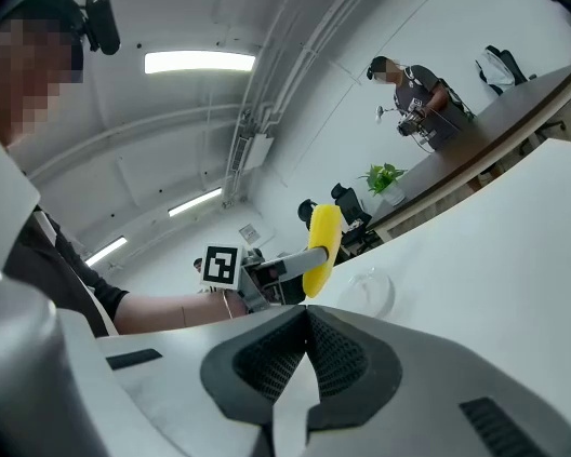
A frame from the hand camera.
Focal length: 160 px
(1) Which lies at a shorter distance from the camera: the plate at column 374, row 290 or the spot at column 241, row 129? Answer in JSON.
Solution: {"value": "plate at column 374, row 290"}
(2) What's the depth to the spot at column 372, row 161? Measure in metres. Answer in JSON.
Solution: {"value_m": 2.32}
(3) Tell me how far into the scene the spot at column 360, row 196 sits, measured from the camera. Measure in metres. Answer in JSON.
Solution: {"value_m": 2.78}
